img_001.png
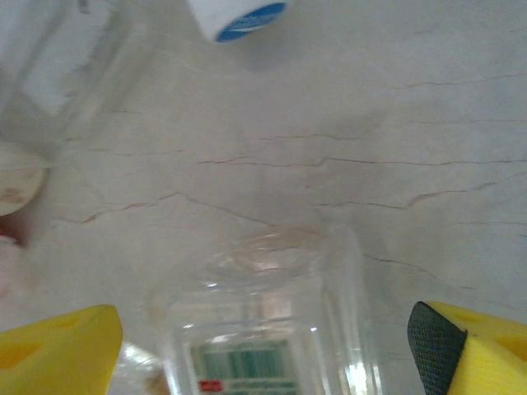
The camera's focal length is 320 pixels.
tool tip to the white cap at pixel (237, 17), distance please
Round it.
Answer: 9 cm.
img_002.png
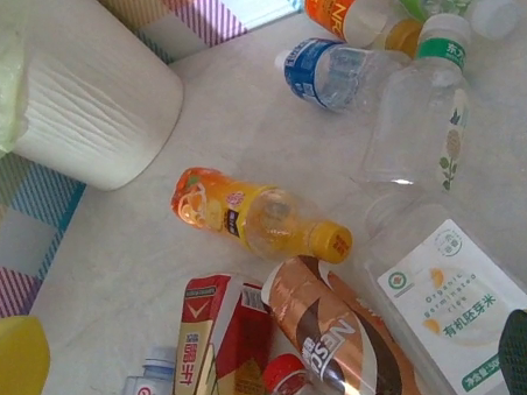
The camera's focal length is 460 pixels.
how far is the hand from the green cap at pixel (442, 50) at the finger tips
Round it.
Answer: 33 cm.
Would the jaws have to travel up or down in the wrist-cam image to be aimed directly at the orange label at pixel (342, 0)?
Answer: Up.
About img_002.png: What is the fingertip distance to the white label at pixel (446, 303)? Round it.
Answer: 20 cm.
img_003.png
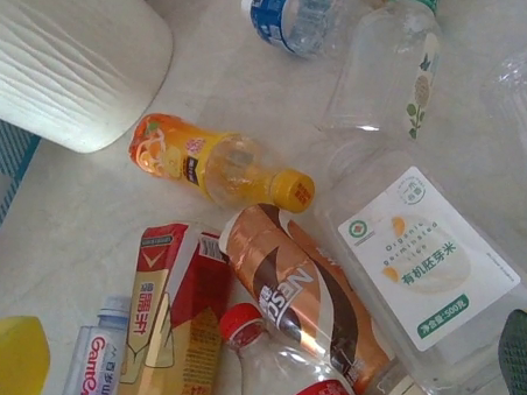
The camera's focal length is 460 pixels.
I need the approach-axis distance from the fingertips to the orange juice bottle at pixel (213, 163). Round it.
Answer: 26 cm.
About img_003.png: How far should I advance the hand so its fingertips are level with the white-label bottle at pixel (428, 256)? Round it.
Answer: 13 cm.
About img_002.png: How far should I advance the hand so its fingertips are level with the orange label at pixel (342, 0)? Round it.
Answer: 41 cm.
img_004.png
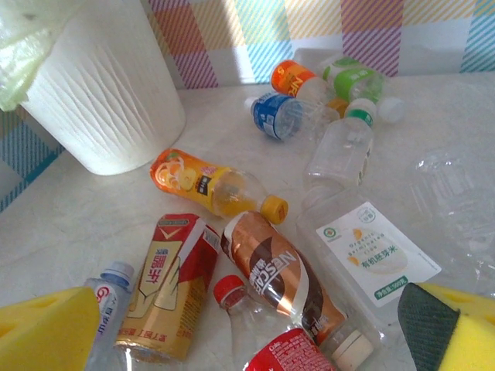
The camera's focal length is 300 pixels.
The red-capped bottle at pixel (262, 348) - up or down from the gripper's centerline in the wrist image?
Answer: Down.
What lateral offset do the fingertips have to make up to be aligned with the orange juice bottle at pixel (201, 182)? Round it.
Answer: Left: 5 cm.
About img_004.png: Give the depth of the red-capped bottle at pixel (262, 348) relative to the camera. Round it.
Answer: 23 cm.
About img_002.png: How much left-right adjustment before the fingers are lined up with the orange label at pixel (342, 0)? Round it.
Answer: Right: 7 cm.
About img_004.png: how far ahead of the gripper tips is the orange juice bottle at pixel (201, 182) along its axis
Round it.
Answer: 27 cm.
